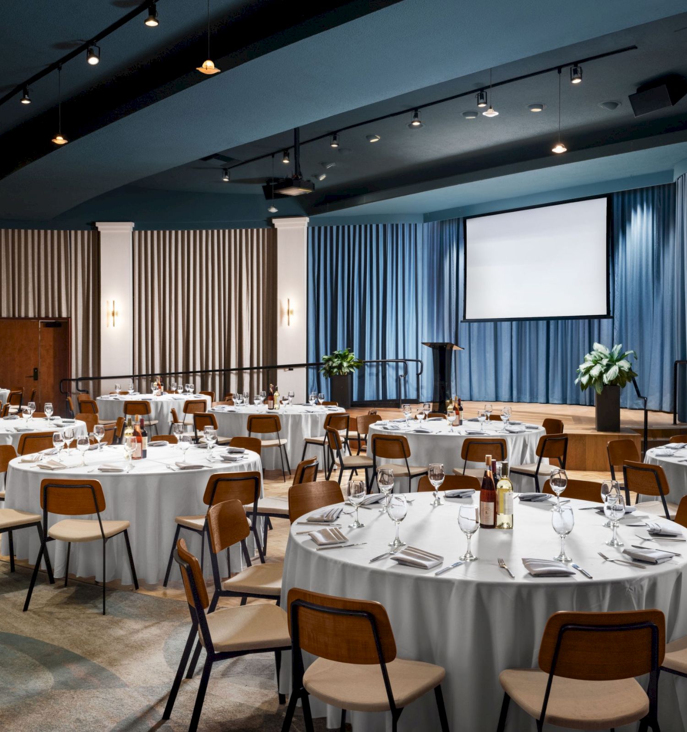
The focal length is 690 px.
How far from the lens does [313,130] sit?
32.8ft

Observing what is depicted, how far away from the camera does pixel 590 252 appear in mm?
11133

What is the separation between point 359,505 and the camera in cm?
353

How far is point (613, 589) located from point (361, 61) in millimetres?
5152

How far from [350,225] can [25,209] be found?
6.01 meters

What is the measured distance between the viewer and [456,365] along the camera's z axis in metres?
14.0

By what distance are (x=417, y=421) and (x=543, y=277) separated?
573 cm

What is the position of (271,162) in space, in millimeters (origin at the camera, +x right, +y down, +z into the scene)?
(-1220, -3445, 11742)

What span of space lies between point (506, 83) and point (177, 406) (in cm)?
609

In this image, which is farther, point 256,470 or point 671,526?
point 256,470

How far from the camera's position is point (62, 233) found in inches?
532

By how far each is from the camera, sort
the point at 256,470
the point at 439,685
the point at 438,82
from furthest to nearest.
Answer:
1. the point at 438,82
2. the point at 256,470
3. the point at 439,685

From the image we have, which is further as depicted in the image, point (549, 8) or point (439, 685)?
point (549, 8)

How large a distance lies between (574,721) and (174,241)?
42.5 ft

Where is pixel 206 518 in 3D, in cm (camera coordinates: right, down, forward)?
(-64, 71, 326)

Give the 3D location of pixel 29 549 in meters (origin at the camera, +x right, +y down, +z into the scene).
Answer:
(-2.20, 1.28, 4.85)

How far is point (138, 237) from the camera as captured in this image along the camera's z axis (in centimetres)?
1377

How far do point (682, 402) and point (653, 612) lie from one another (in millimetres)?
8844

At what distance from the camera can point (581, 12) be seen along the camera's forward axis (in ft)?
17.3

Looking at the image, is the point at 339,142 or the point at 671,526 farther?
the point at 339,142

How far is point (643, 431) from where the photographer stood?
8914 millimetres

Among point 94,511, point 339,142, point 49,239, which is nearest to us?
point 94,511

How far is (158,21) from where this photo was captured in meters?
6.09
